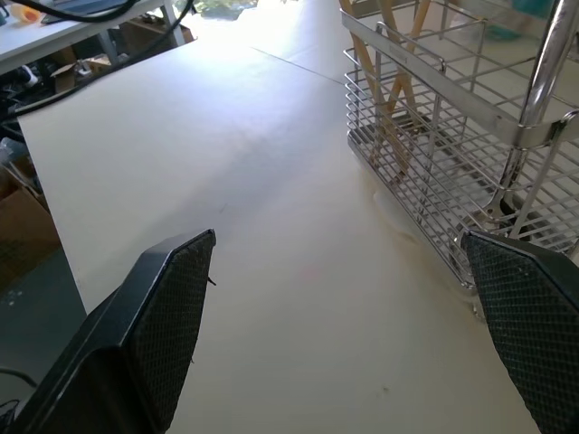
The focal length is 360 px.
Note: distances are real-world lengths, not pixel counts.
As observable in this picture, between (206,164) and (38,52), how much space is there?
3.121 feet

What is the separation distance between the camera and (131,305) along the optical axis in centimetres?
6.3

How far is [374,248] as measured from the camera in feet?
0.927

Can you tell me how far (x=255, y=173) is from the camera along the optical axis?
0.383m

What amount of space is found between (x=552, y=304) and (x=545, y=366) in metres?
0.012

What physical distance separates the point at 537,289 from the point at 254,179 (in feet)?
1.053

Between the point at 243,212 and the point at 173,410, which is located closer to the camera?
the point at 173,410

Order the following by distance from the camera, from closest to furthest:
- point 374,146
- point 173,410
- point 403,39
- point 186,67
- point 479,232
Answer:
point 173,410
point 479,232
point 403,39
point 374,146
point 186,67

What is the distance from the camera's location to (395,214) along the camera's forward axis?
30.5 cm

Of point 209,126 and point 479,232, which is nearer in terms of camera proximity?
point 479,232

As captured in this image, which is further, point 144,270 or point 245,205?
point 245,205

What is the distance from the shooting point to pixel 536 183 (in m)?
0.170

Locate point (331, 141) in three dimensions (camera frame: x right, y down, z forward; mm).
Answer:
(52, -85, 402)

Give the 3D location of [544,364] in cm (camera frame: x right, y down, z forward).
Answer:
(5.0, 2.8, 6.8)

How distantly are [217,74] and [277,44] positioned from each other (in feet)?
0.444

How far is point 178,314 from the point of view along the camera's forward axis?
74mm

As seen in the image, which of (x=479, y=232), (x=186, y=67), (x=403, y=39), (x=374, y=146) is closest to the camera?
(x=479, y=232)

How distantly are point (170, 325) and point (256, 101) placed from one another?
46.7 cm

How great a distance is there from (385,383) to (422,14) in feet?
0.815

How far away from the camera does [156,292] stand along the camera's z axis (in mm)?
66

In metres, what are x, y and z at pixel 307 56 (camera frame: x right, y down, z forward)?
(0.036, -0.266, 0.588)

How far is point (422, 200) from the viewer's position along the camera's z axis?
248 mm

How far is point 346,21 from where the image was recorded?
0.256 m
